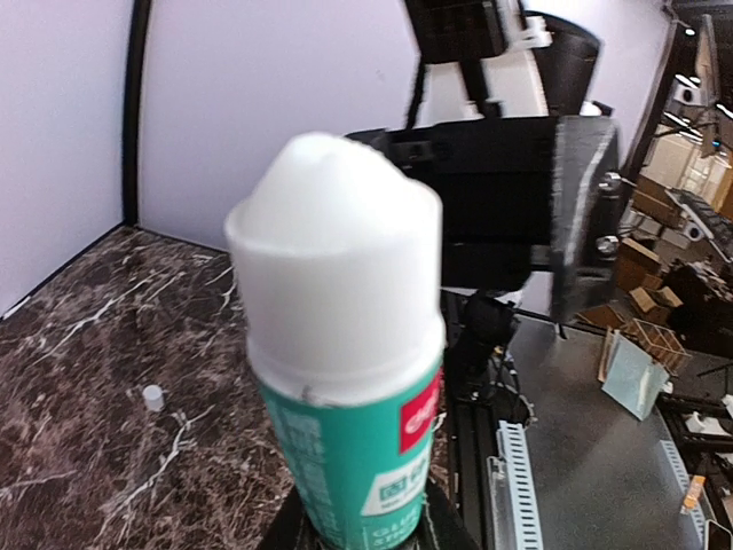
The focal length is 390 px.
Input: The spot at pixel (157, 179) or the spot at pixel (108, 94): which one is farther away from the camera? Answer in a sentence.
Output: Comparing the spot at pixel (108, 94) and the spot at pixel (157, 179), the more distant object is the spot at pixel (157, 179).
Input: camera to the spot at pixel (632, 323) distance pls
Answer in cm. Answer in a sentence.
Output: The photo places the spot at pixel (632, 323) at a depth of 237.3 centimetres.
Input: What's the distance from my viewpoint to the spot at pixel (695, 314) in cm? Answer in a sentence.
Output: From the viewpoint of this photo, the spot at pixel (695, 314) is 244.6 centimetres away.
